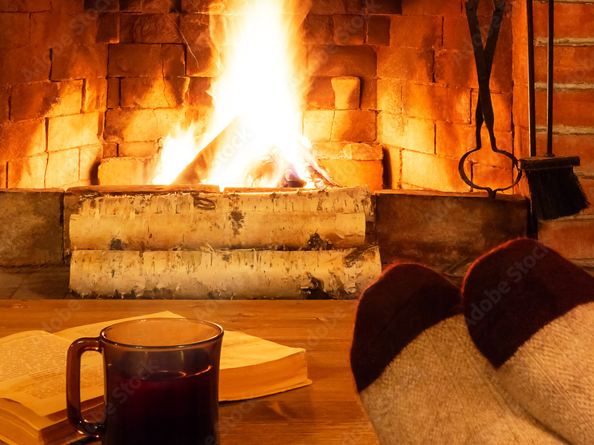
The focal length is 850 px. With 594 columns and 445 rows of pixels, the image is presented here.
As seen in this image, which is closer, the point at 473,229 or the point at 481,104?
the point at 481,104

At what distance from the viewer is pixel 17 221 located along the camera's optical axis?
6.05 ft

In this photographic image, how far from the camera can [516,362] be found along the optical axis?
1.95 ft

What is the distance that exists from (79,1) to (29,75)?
333 millimetres

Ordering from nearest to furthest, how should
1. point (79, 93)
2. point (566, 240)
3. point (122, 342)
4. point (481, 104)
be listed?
point (122, 342) → point (481, 104) → point (566, 240) → point (79, 93)

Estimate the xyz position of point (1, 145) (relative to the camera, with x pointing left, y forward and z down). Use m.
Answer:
(0.73, 2.10, -0.19)

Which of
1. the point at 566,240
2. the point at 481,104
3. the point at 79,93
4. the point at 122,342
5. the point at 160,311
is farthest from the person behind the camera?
the point at 79,93

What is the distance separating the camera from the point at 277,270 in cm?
155

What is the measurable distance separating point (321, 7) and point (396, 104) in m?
0.36

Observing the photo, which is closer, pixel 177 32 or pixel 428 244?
pixel 428 244

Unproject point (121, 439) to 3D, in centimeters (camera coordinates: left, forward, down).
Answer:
(11, 56, 14)

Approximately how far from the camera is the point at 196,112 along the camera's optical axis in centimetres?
256

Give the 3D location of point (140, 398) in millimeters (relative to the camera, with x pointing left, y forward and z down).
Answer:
(103, 558, 115)

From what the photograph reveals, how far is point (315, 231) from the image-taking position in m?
1.58

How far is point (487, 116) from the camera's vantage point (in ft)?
5.00

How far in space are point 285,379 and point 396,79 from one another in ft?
6.27

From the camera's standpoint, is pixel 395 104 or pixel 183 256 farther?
pixel 395 104

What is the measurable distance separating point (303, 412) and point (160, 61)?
2.00 meters

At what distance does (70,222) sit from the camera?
1557mm

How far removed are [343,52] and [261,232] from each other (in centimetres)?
113

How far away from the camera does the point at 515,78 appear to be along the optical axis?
1.98 meters

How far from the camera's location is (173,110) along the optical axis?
256cm

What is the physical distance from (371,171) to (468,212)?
2.59ft
